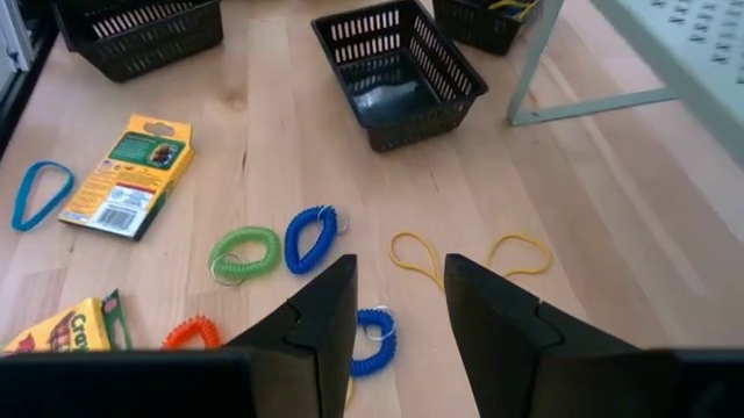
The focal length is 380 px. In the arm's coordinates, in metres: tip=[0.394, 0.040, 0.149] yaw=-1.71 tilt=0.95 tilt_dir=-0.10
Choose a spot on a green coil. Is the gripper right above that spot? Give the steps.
Green coil: at (245, 251)
Spot straight below the gripper: (399, 373)
Gap right in the picture ≈ -0.116 m
Gap up in the picture ≈ 0.089 m
Picture right, in the arm's axes = (cos(yaw), sin(yaw)) = (cos(-1.71), sin(-1.71)) = (-0.139, -0.990)
Picture up, in the arm's axes = (-sin(yaw), cos(yaw)) = (0.990, -0.139)
Move = gap right · picture right + gap up · picture up = -0.116 · (-0.139, -0.990) + 0.089 · (0.990, -0.139) = (0.104, 0.102) m
New position = tip + move = (0.394, 0.040) + (0.104, 0.102) = (0.498, 0.142) m
Distance to move = √(0.104² + 0.102²) = 0.146 m
Lined up (within 0.02 m)? 0.146 ≥ 0.02, so no
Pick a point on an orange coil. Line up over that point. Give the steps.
Orange coil: at (192, 333)
Spot straight below the gripper: (399, 373)
Gap right in the picture ≈ -0.142 m
Gap up in the picture ≈ 0.025 m
Picture right, in the arm's axes = (cos(yaw), sin(yaw)) = (cos(-1.71), sin(-1.71)) = (-0.139, -0.990)
Picture up, in the arm's axes = (-sin(yaw), cos(yaw)) = (0.990, -0.139)
Move = gap right · picture right + gap up · picture up = -0.142 · (-0.139, -0.990) + 0.025 · (0.990, -0.139) = (0.044, 0.137) m
New position = tip + move = (0.394, 0.040) + (0.044, 0.137) = (0.438, 0.177) m
Distance to move = √(0.044² + 0.137²) = 0.144 m
Already lined up (within 0.02 m)? 0.144 ≥ 0.02, so no
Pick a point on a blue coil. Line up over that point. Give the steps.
Blue coil: at (308, 236)
Spot straight below the gripper: (399, 373)
Gap right in the picture ≈ -0.068 m
Gap up in the picture ≈ 0.102 m
Picture right, in the arm's axes = (cos(yaw), sin(yaw)) = (cos(-1.71), sin(-1.71)) = (-0.139, -0.990)
Picture up, in the arm's axes = (-sin(yaw), cos(yaw)) = (0.990, -0.139)
Move = gap right · picture right + gap up · picture up = -0.068 · (-0.139, -0.990) + 0.102 · (0.990, -0.139) = (0.110, 0.053) m
New position = tip + move = (0.394, 0.040) + (0.110, 0.053) = (0.504, 0.093) m
Distance to move = √(0.110² + 0.053²) = 0.122 m
Already lined up (within 0.02 m)? 0.122 ≥ 0.02, so no
